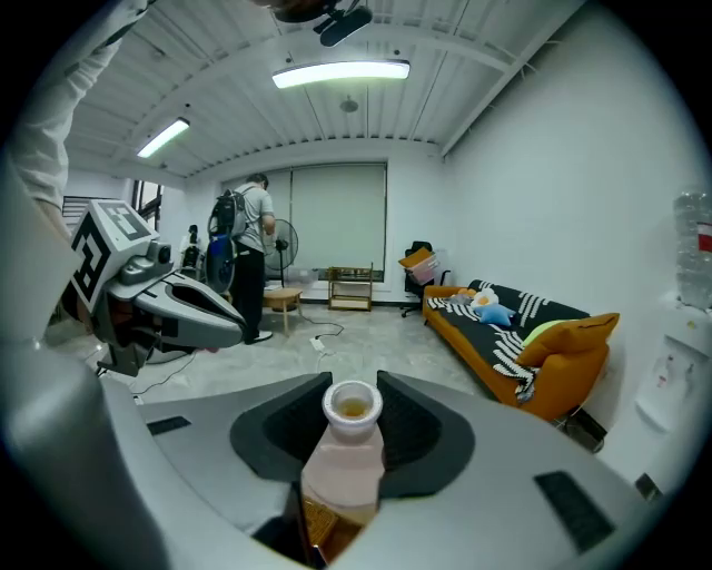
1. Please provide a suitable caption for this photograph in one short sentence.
A gripper holds a pale, open-topped container in a room with an orange sofa.
2. does pixel (340, 256) exceed 2 m in distance from the camera
yep
3. how far the person at (254, 239) from pixel (474, 354)
Give it in m. Round it.
approximately 2.0 m
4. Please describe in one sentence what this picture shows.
The picture shows a wide-angle view of a white-walled room in which a gripper in the foreground holds a pale container with a round opening, a second gripper bearing black-and-white markers is at the left, a person wearing a backpack stands near a fan, and an orange sofa with cushions is at the right.
5. depth from camera for the person at (254, 239)
Give it in m. Round it.
approximately 1.3 m
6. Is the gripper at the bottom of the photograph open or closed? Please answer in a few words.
Closed around an object.
